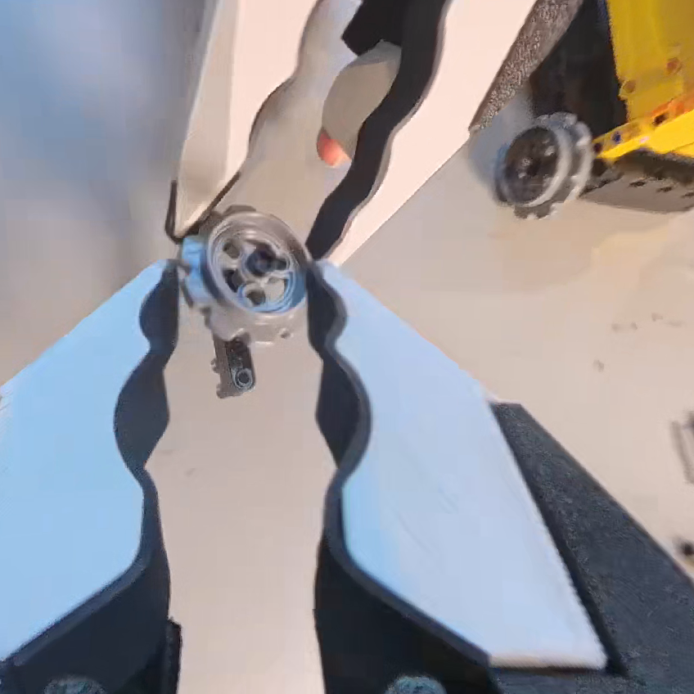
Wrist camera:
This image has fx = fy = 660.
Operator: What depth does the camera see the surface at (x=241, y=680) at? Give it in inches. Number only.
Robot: 8.1
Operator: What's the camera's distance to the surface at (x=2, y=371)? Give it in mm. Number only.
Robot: 187
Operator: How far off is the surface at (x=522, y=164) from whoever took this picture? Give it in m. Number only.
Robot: 0.267
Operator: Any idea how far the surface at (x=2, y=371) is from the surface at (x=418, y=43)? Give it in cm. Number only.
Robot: 15.2
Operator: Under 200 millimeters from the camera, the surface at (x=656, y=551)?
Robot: Yes
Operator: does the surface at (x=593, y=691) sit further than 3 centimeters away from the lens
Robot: Yes
